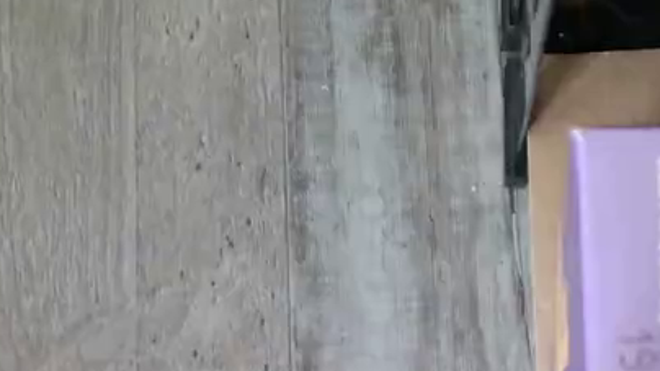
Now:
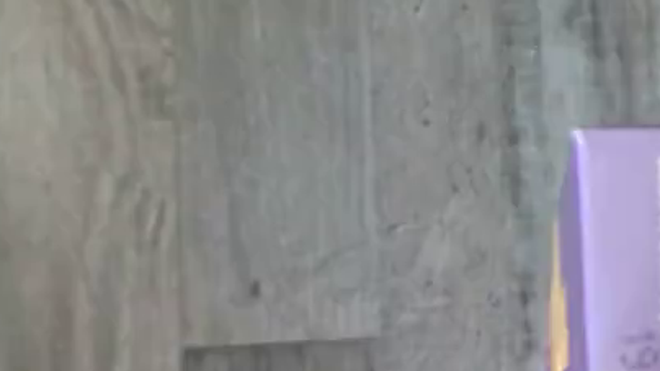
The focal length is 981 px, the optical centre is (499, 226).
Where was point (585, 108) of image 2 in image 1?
[384, 151]
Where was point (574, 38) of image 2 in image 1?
[373, 71]
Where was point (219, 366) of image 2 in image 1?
out of view
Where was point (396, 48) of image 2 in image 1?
[166, 81]
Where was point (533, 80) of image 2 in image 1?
[324, 119]
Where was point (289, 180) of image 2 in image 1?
[36, 233]
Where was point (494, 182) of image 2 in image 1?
[276, 236]
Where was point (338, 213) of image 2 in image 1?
[92, 271]
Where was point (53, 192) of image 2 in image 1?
out of view
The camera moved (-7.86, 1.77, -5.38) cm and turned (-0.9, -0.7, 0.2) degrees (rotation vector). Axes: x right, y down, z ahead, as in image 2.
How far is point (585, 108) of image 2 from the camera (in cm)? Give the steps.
Match in image 1: (384, 151)
Lens distortion: small
With the camera's turn undone = (384, 151) rotated by (0.9, 0.7, -0.2) degrees = (396, 136)
Shift in x = 396 − 585 = -189 px
Pixels from centre = 396 − 499 = -103 px
Depth = (focal length × move right − pixels from centre × move ahead) / shift = (981 × (-7.86) − (-103) × (-5.38)) / (-189) = (-7710.66 − 554.14) / (-189) = -8264.8 / (-189) = 43.7 cm
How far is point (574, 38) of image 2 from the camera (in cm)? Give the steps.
Match in image 1: (373, 71)
Lens distortion: small
With the camera's turn undone = (373, 71) rotated by (0.9, 0.7, -0.2) degrees = (384, 56)
Shift in x = 384 − 574 = -190 px
Pixels from centre = 384 − 499 = -115 px
Depth = (focal length × move right − pixels from centre × move ahead) / shift = (981 × (-7.86) − (-115) × (-5.38)) / (-190) = (-7710.66 − 618.7) / (-190) = -8329.36 / (-190) = 43.8 cm
